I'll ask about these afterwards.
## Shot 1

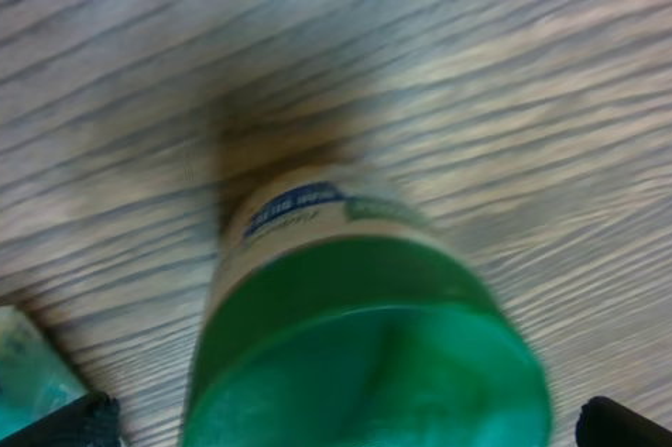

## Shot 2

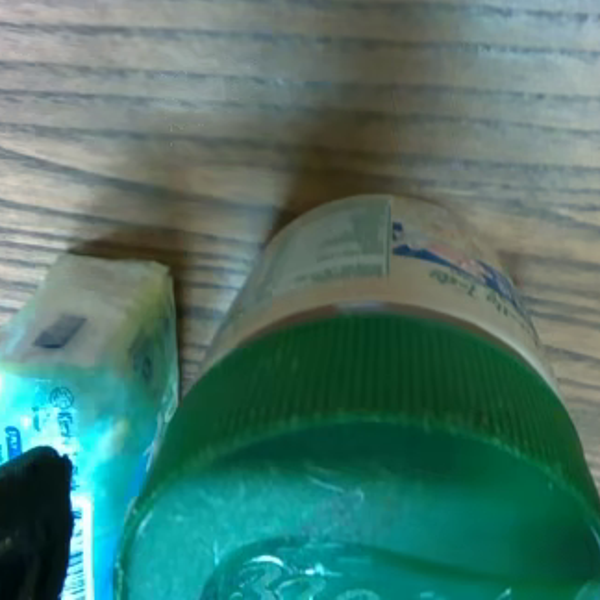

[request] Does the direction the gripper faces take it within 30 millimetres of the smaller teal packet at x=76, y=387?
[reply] no
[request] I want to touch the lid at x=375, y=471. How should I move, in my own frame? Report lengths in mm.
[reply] left 1, up 22, back 20
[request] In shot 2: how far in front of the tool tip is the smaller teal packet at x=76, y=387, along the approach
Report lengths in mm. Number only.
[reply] 15
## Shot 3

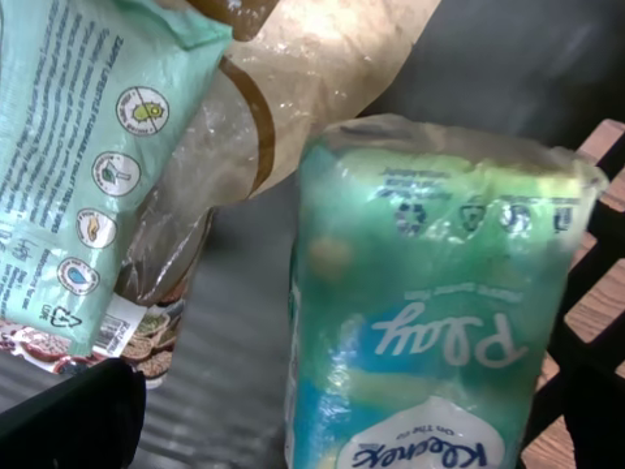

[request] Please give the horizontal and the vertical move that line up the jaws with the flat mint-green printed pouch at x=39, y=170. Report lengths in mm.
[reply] left 96, up 31
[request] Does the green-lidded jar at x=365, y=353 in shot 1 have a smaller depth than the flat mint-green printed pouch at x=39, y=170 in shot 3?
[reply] yes
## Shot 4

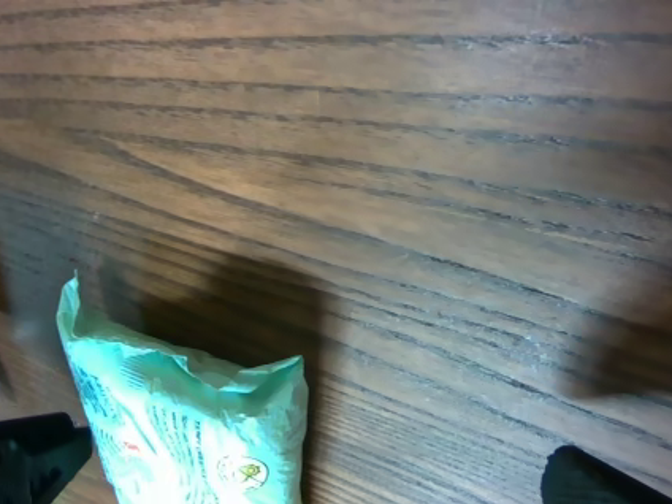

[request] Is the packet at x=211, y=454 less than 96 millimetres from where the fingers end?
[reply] yes
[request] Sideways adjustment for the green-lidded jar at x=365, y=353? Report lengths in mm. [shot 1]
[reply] right 1
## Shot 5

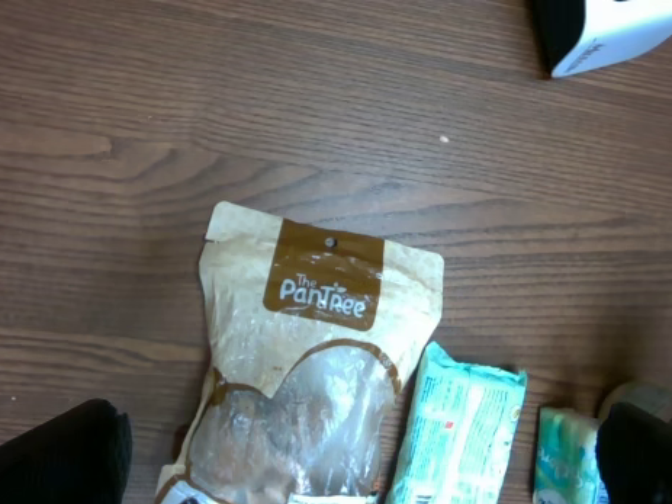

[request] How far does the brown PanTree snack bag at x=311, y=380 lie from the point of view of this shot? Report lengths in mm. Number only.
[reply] 282
